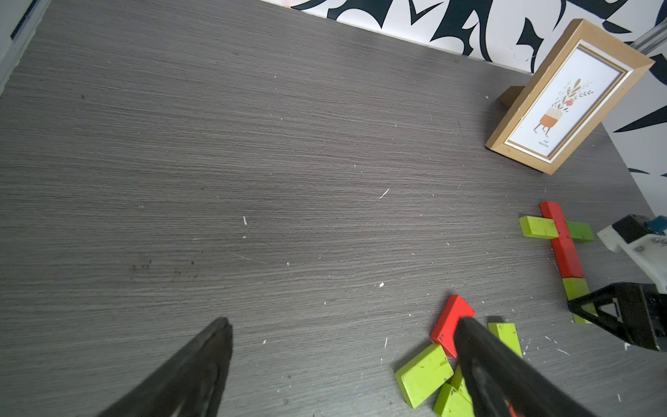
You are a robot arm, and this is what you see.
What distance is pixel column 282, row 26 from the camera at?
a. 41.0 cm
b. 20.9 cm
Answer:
a
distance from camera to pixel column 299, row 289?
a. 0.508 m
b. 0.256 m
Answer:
b
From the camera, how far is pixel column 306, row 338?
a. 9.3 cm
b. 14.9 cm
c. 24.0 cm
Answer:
c
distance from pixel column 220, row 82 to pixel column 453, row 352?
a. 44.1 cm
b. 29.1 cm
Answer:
a
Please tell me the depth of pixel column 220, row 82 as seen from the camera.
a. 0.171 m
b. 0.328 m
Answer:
b
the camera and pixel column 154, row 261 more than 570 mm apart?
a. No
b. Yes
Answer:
a
